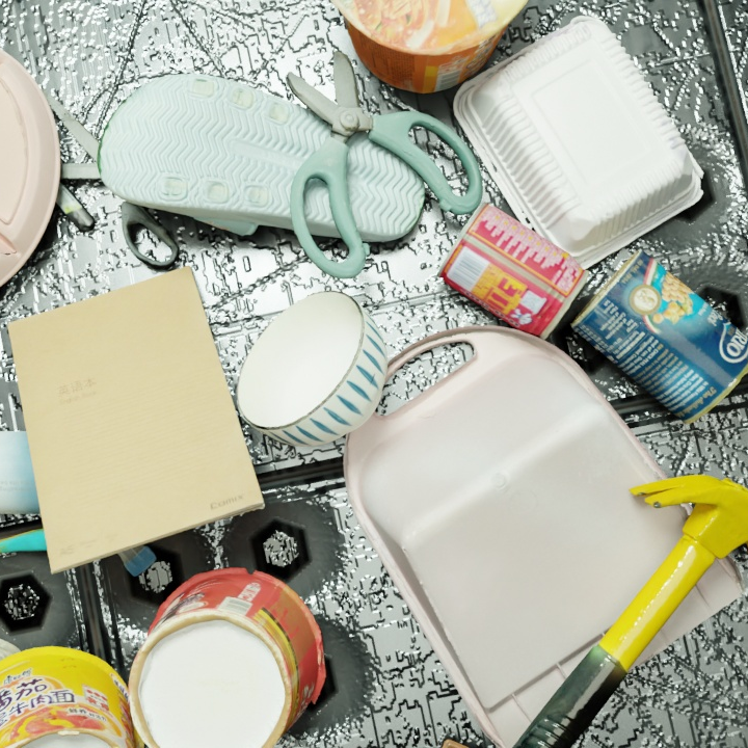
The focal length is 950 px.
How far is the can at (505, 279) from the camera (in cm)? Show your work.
Edges: (460, 237), (569, 308)
Physical size parallel to the image plane ≈ 9.6 cm
Size in the image = √((569 - 460)² + (308 - 237)²) = 130 px
Distance = focal length × physical size / size in the image = 950 × 9.6 / 130 = 70.2 cm
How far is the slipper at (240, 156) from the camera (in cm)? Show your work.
Edges: (108, 121), (420, 214)
Physical size parallel to the image plane ≈ 24.6 cm
Size in the image = √((420 - 108)² + (214 - 121)²) = 326 px
Distance = focal length × physical size / size in the image = 950 × 24.6 / 326 = 71.7 cm
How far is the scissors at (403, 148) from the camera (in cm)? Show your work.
Edges: (337, 50), (337, 277)
Physical size parallel to the image plane ≈ 16.6 cm
Size in the image = 277 - 50 = 227 px
Distance = focal length × physical size / size in the image = 950 × 16.6 / 227 = 69.5 cm
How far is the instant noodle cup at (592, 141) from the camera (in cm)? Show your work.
Edges: (519, 50), (634, 240)
Physical size parallel to the image plane ≈ 16.6 cm
Size in the image = √((634 - 519)² + (240 - 50)²) = 222 px
Distance = focal length × physical size / size in the image = 950 × 16.6 / 222 = 71.0 cm
